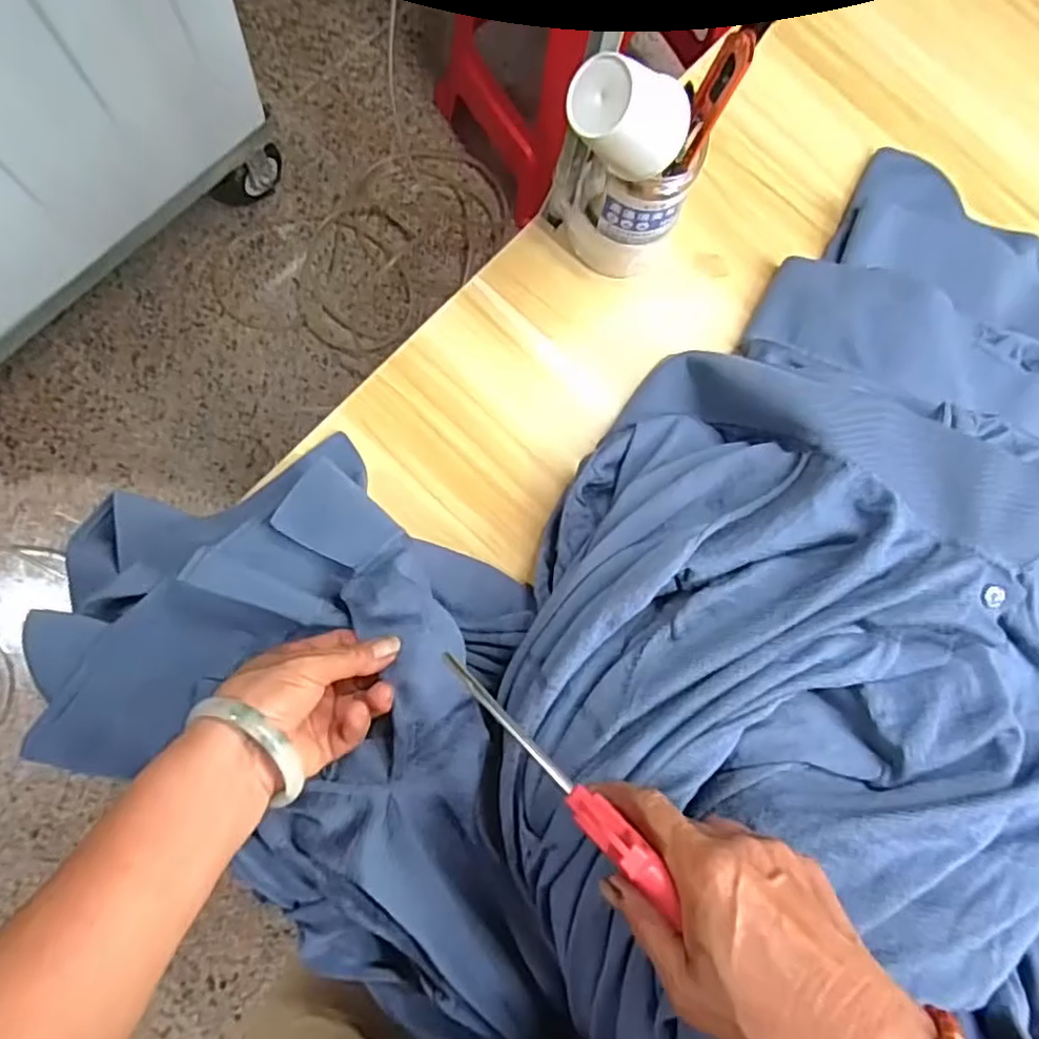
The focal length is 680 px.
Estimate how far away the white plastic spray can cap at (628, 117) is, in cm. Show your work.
Opposite edges: (628, 57), (628, 181)
Physical size ≈ 7.7 cm
Apparent size = 181 − 57 = 124 px
Depth = focal length × physical size ÷ apparent size = 680 × 7.7 ÷ 124 = 42.2 cm
